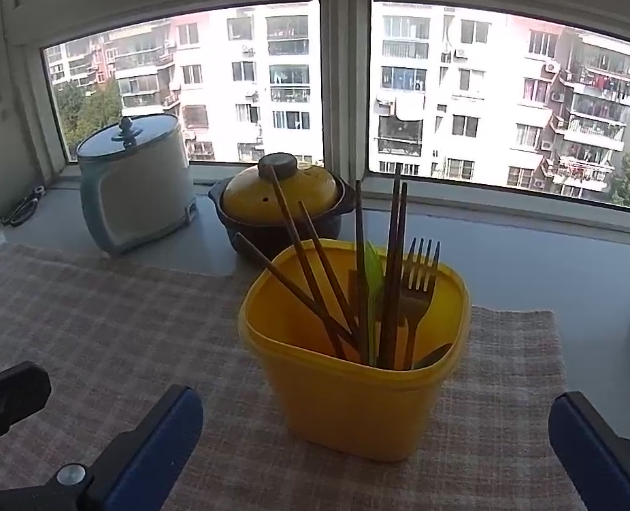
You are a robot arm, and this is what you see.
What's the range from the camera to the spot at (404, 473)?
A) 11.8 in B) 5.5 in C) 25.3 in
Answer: A
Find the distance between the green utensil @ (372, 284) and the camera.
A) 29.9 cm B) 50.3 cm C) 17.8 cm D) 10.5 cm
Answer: A
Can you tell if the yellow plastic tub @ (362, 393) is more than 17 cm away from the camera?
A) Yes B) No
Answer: A
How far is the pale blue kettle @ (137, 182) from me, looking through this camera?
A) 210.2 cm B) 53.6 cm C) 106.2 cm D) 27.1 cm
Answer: B
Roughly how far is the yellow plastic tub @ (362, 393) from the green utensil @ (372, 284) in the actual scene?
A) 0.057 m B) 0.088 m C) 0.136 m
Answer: B
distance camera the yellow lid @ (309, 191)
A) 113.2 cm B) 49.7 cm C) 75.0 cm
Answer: B
